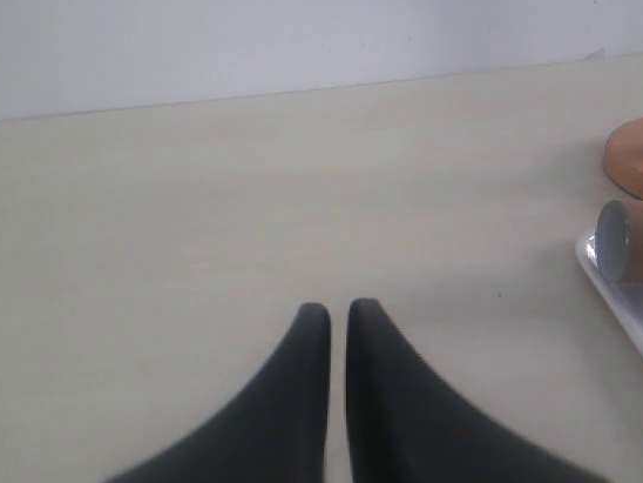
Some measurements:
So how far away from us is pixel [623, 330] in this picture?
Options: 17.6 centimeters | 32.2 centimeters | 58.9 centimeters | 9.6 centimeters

32.2 centimeters

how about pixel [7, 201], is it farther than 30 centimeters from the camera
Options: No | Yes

Yes

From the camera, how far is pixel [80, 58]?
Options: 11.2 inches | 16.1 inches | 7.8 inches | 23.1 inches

23.1 inches

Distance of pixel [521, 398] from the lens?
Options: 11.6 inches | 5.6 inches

11.6 inches

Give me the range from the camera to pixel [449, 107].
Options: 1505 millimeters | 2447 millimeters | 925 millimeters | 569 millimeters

569 millimeters

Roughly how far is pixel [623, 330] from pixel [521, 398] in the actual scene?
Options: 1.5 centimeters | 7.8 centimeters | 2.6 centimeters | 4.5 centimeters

7.8 centimeters

